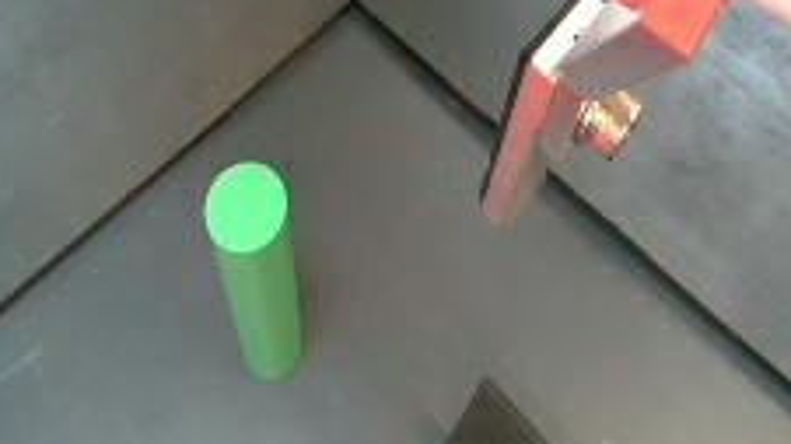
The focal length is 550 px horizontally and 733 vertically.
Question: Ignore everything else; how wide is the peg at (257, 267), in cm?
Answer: The peg at (257, 267): about 3 cm.

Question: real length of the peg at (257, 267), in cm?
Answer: 10 cm end to end.

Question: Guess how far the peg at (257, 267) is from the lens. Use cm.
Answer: Roughly 22 cm.

